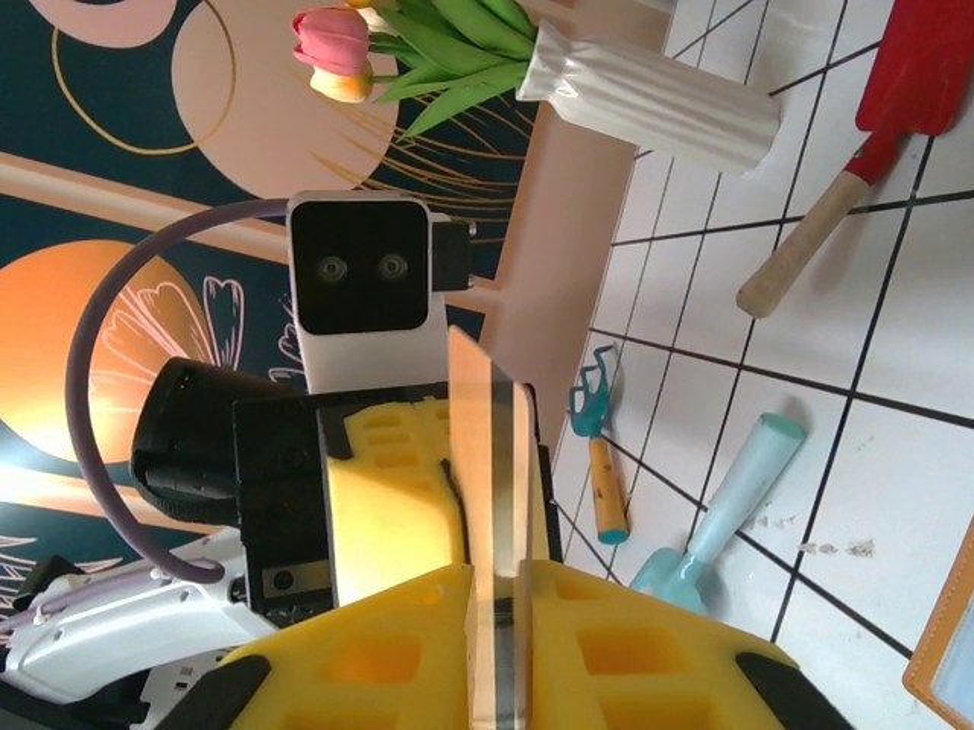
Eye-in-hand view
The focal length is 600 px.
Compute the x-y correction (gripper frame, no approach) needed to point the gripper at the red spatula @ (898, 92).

right: 0.211 meters, up: 0.064 meters

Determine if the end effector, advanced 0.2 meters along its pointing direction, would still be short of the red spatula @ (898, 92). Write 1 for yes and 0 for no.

1

